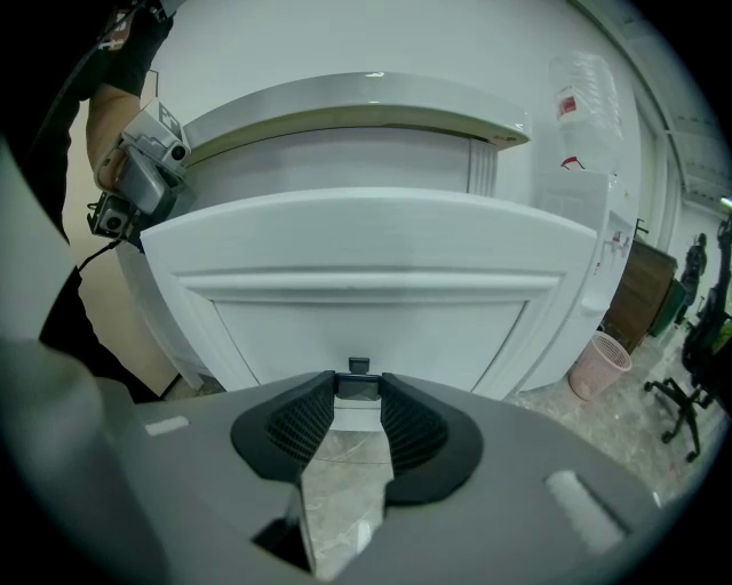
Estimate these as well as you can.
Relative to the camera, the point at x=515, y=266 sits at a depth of 97 mm.
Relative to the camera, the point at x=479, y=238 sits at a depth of 90 mm.
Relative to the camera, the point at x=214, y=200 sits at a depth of 233 mm.
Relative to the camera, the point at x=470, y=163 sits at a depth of 209 mm.
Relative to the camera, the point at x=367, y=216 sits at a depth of 85 mm.
